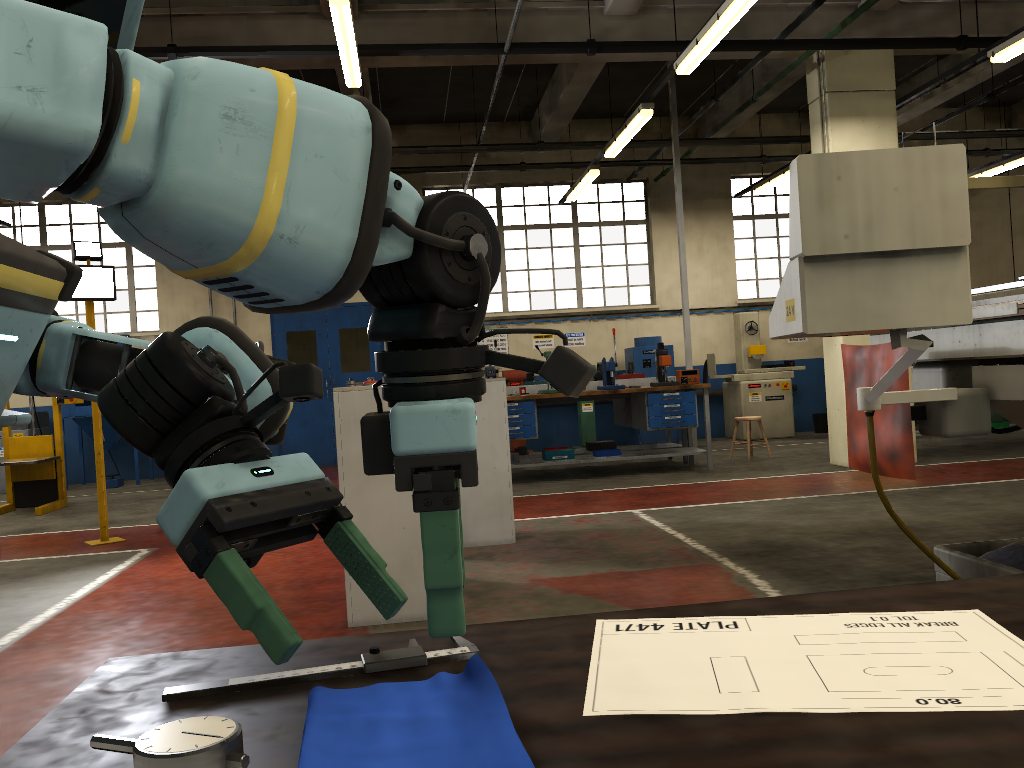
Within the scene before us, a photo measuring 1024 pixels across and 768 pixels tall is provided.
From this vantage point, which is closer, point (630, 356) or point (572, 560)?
point (572, 560)

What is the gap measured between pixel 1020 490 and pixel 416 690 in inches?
277.60

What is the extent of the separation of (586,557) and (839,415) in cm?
440.8

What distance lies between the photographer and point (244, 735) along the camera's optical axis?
54.5 centimetres

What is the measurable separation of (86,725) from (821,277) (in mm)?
2146

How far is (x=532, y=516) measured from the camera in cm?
677.1

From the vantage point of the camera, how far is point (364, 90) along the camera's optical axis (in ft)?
31.961

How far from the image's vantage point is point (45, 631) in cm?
421.4

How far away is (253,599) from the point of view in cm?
53.6

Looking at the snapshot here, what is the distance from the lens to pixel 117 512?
8.620 meters

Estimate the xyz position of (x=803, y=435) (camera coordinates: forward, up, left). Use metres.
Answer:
(12.530, -0.708, -4.005)

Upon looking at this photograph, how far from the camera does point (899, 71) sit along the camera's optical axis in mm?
11531

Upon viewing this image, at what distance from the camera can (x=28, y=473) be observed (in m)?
9.264

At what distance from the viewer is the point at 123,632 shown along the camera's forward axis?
4106 mm

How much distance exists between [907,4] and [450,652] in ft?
30.674

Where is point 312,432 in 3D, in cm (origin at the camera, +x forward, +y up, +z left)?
(1233.2, -65.6, 269.7)

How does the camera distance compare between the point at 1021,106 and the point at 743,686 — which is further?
the point at 1021,106

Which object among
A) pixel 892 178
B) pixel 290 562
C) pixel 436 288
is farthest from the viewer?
pixel 290 562

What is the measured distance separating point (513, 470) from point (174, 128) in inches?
389.61

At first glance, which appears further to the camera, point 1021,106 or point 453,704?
point 1021,106

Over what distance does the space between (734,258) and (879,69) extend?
469.8 cm

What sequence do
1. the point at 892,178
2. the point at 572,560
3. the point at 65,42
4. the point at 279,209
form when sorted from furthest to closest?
the point at 572,560 → the point at 892,178 → the point at 279,209 → the point at 65,42

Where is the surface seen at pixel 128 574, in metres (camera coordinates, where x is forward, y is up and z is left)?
(5.482, -1.145, 2.305)
